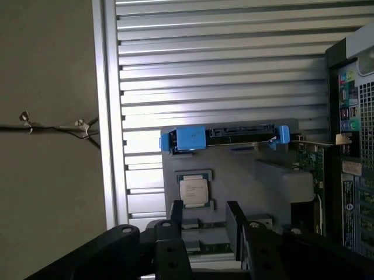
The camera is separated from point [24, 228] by 121 centimetres.
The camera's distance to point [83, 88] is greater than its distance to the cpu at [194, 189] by 84 centimetres.
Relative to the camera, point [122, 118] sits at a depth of 37 centimetres.
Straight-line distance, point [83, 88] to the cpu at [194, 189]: 106 centimetres.
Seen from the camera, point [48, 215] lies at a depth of 120 centimetres.
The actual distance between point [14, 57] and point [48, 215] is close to 86 centimetres.
